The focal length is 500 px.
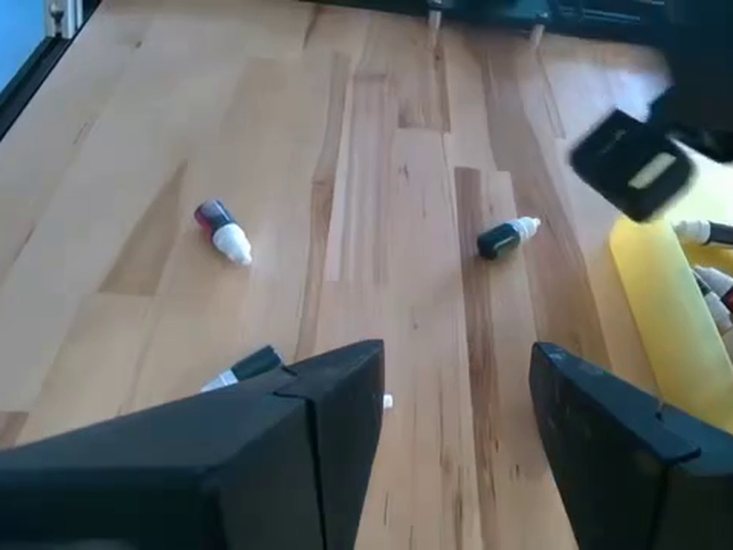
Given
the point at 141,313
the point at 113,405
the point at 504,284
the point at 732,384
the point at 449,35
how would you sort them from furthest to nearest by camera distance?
1. the point at 449,35
2. the point at 504,284
3. the point at 141,313
4. the point at 113,405
5. the point at 732,384

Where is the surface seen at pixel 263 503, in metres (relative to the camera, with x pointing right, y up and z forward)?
(-0.009, -0.021, 0.046)

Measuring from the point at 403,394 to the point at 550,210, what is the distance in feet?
0.601

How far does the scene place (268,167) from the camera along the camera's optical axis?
363 millimetres

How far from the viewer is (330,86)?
423mm

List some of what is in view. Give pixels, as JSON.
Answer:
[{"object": "tube", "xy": [248, 372]}]

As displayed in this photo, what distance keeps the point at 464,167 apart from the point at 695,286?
0.613ft

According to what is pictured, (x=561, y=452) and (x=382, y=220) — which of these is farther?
(x=382, y=220)

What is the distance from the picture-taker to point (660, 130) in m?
0.211

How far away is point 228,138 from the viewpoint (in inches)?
14.84

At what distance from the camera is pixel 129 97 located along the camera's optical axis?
1.303ft

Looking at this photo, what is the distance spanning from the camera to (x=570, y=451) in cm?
8.1

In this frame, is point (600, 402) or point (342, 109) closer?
point (600, 402)

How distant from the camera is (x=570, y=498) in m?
0.083

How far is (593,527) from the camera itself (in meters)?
0.074

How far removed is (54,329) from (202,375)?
0.086 meters

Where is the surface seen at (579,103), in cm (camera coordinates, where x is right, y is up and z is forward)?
(19.5, 15.7, 43.3)

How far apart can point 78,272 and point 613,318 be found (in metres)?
0.327
